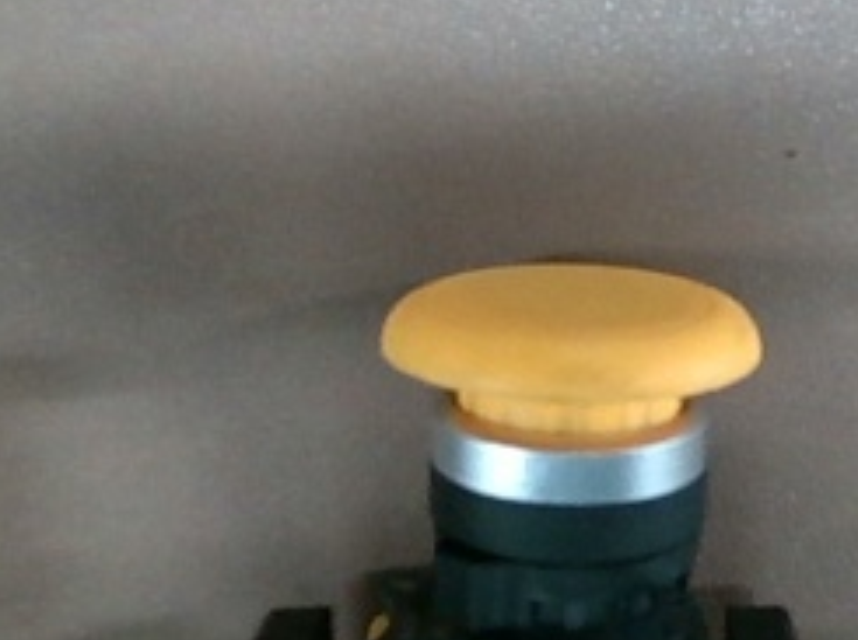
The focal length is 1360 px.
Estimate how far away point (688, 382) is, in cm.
14.3
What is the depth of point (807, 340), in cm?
16.5
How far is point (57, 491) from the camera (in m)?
0.165
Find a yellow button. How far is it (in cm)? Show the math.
Pixel: (548, 351)
Opposite edges: (383, 351), (761, 351)
Apparent span = 761 - 383 = 378 px
True span ≈ 4.1 cm
Depth = focal length * true span / apparent span = 1360 * 4.1 / 378 = 14.8 cm
